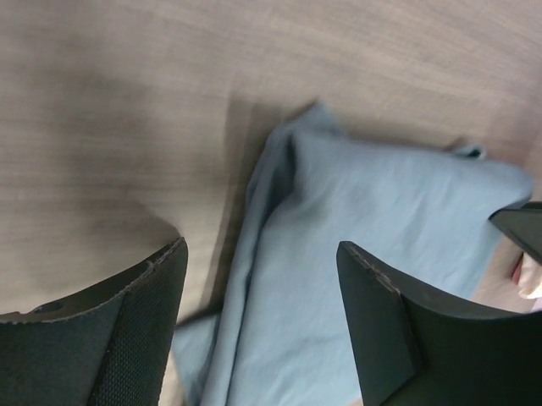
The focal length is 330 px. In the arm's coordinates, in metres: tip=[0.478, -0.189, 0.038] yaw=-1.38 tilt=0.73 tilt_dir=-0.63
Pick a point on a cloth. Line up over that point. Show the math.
Cloth: at (417, 206)
Where the gripper would land: (261, 242)
Error right in the picture ≈ 0.099 m
Error up in the picture ≈ -0.001 m
Picture right, in the arm's axes = (cos(yaw), sin(yaw)) = (cos(-1.38), sin(-1.38)) = (0.190, -0.982)
Picture up, in the arm's axes = (-sin(yaw), cos(yaw)) = (0.982, 0.190)
Move = error right × picture right + error up × picture up = 0.099 × (0.190, -0.982) + (-0.001) × (0.982, 0.190) = (0.018, -0.097) m
New position = tip + move = (0.478, -0.189) + (0.018, -0.097) = (0.496, -0.286) m
Length of the move = √(0.018² + (-0.097)²) = 0.099 m
Already lined up (within 0.02 m)? 0.099 ≥ 0.02, so no
